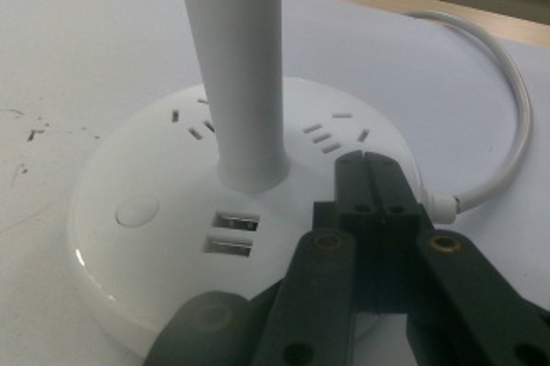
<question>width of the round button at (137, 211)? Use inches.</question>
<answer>0.5 inches</answer>
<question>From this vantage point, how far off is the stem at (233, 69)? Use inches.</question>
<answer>3.6 inches</answer>
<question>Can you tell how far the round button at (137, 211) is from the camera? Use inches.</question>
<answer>4.3 inches</answer>
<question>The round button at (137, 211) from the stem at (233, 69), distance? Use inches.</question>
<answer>2.1 inches</answer>
